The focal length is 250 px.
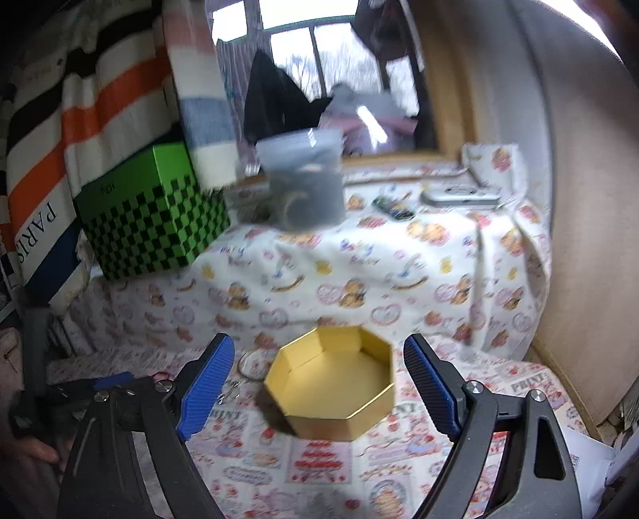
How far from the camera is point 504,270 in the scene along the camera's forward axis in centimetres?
23.2

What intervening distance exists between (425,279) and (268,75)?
1.678 feet

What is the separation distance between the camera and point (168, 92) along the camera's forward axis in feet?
0.765

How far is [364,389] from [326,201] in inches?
7.65

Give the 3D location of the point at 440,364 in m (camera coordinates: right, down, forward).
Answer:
(0.047, 0.037, 0.082)

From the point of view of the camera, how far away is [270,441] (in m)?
0.183

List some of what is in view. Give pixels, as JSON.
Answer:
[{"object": "clear plastic tub", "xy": [304, 180]}]

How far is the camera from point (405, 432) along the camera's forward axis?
16.7 centimetres

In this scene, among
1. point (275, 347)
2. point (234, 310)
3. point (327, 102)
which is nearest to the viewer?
point (234, 310)

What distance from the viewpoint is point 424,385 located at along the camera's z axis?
83 mm

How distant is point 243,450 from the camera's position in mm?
173

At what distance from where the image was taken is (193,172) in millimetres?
246

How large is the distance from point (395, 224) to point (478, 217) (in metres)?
0.095

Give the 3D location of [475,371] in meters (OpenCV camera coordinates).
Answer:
(0.177, 0.117, 0.220)

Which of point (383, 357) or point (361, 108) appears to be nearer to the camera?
point (383, 357)

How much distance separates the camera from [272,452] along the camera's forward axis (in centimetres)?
17.2

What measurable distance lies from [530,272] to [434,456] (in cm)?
25.2

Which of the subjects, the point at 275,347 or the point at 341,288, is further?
the point at 275,347
